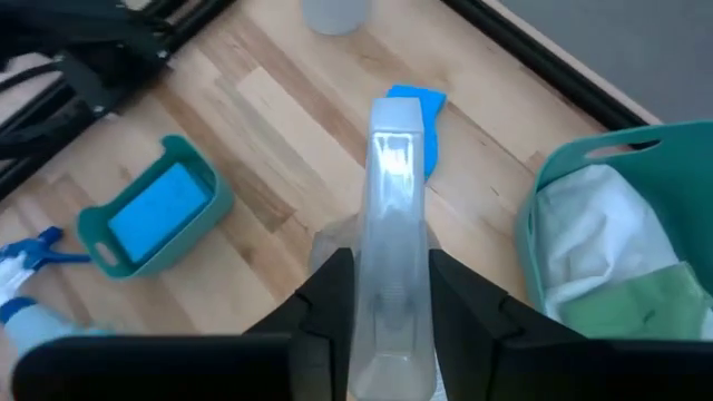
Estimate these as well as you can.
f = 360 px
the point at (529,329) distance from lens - 6.1 cm
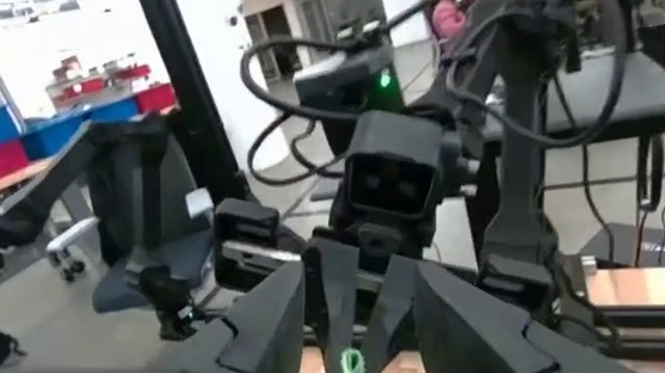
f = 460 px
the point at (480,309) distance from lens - 7.9 cm
